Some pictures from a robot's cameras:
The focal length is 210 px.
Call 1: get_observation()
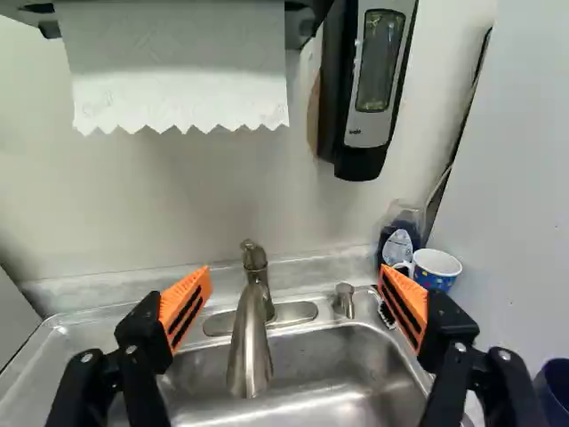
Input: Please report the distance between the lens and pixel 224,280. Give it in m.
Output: Looks like 0.526 metres.
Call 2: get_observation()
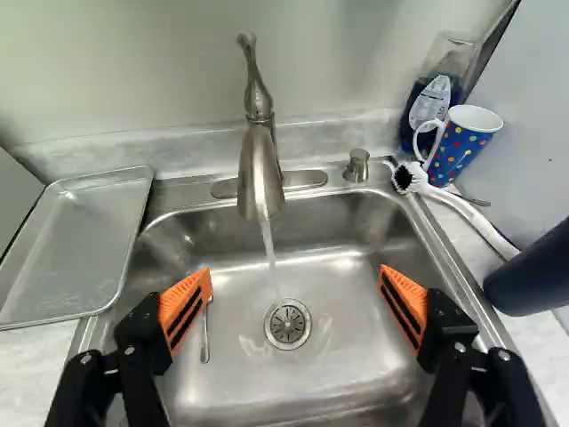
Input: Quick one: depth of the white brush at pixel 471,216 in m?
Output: Roughly 0.393 metres from the viewpoint.
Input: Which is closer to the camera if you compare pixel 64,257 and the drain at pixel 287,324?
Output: Looks like pixel 64,257.
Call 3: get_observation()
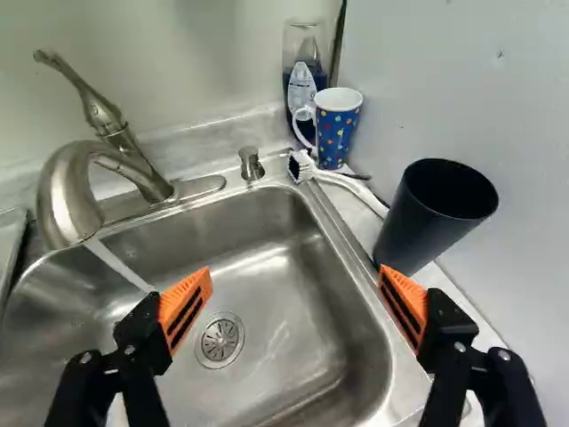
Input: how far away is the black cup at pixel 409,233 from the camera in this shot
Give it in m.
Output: About 0.241 metres.
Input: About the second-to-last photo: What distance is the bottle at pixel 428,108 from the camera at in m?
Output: Roughly 0.413 metres.
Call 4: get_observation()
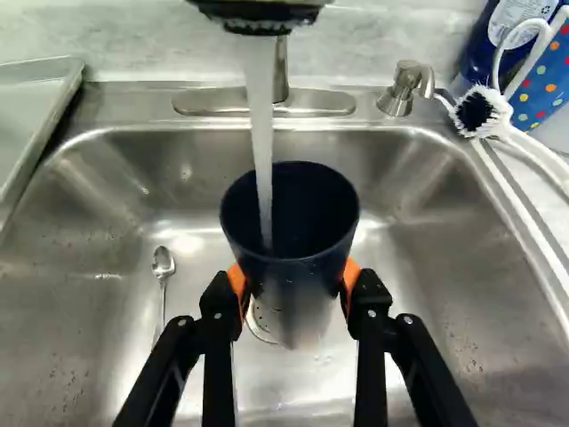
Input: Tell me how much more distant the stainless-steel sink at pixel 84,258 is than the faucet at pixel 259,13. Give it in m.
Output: About 0.214 metres further away.
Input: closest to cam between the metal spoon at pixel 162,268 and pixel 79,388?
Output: That would be pixel 79,388.
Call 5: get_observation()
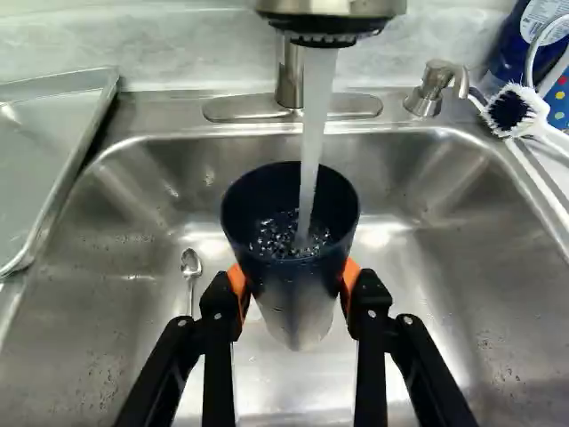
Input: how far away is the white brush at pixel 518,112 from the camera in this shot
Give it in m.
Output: About 0.257 metres.
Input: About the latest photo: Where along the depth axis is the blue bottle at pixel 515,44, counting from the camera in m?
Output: Roughly 0.282 metres.
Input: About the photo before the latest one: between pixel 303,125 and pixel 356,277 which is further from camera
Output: The farther one is pixel 303,125.
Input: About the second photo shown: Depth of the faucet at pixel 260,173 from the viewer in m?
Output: I'd say 0.222 metres.
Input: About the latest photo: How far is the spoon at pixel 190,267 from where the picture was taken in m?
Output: The spoon at pixel 190,267 sits about 0.385 metres away.
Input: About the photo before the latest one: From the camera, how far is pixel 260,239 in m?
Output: Looks like 0.176 metres.
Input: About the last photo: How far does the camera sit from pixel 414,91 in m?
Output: Close to 0.312 metres.
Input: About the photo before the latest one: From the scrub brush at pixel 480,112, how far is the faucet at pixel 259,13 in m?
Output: 0.348 metres
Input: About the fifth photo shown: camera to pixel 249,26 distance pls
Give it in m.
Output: That's 0.290 metres.
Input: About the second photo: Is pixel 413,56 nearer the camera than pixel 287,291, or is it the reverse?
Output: Pixel 413,56 is the nearer one.
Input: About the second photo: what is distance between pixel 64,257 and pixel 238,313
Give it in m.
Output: It comes to 0.357 metres.
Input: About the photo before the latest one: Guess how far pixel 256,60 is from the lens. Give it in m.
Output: That's 0.078 metres.
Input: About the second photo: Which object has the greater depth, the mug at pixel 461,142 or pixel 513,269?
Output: The mug at pixel 461,142.
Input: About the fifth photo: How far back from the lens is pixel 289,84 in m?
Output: Maybe 0.266 metres.
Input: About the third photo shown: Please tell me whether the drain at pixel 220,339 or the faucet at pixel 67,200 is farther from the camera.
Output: That's the drain.
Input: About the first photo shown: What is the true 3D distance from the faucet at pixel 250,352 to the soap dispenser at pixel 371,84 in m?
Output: That's roughly 0.399 metres.
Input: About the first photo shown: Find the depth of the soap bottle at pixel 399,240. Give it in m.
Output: I'd estimate 0.488 metres.
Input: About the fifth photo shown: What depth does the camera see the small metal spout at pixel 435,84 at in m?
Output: 0.285 metres or so.
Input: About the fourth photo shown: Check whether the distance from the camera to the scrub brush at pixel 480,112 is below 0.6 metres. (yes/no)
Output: Yes.
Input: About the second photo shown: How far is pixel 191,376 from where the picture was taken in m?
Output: Looks like 0.447 metres.
